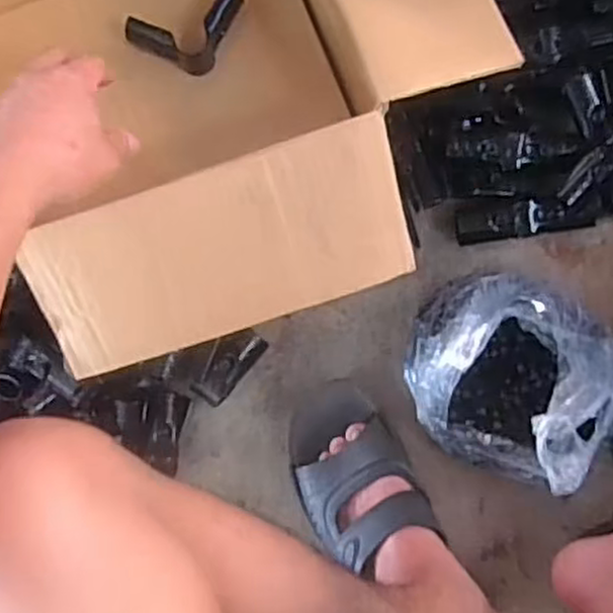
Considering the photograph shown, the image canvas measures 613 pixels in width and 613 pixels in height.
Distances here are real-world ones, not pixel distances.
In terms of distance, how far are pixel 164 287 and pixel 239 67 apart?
9.24 inches

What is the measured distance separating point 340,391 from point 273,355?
78mm

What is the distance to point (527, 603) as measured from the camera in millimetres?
696

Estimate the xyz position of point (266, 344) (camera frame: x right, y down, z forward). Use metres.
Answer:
(-0.040, 0.039, 0.738)

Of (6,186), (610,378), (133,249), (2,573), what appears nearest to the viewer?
(2,573)

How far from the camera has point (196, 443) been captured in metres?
0.725

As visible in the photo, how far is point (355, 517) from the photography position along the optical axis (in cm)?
66.6

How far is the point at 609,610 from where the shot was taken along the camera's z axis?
59.5 centimetres

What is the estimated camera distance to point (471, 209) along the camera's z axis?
720mm

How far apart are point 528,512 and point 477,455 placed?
9.5 centimetres

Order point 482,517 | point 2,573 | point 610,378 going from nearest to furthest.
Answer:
point 2,573, point 610,378, point 482,517

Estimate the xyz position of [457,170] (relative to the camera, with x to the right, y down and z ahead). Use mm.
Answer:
(143, -127, 714)

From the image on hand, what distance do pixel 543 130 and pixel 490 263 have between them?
0.432ft

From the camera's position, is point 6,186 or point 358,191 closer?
point 6,186

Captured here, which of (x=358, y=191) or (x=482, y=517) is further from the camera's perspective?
(x=482, y=517)

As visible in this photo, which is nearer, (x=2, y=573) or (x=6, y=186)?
(x=2, y=573)

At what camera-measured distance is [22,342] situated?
688 millimetres

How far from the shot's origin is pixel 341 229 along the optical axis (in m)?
0.612

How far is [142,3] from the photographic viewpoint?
693 millimetres

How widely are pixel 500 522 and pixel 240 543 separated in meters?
0.354

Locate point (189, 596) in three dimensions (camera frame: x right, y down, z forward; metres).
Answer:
(-0.064, 0.160, 0.400)

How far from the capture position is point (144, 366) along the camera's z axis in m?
0.705

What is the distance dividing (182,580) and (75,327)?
10.60 inches
